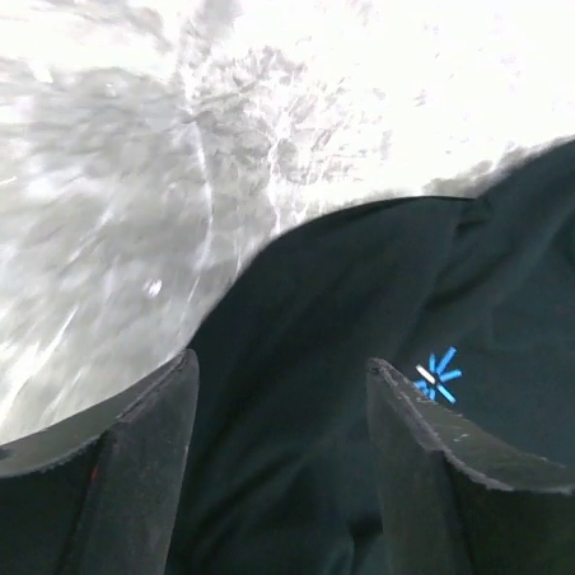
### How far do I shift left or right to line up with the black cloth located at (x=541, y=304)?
17.7 centimetres to the right to line up with the black cloth located at (x=541, y=304).

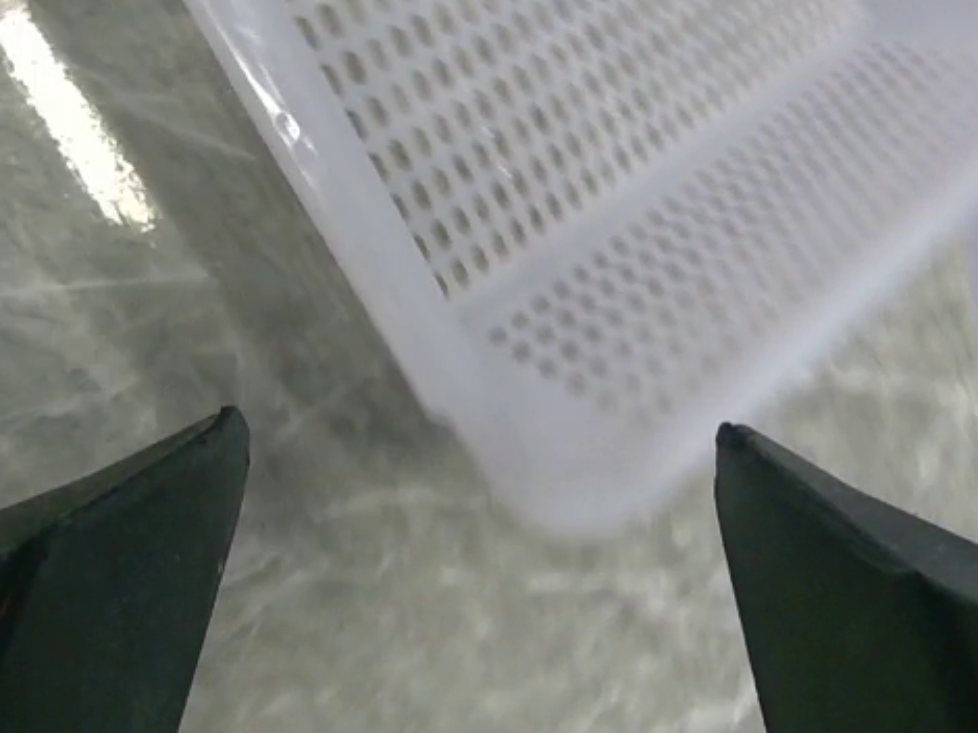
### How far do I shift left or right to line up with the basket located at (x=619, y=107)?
4.7 centimetres to the right to line up with the basket located at (x=619, y=107).

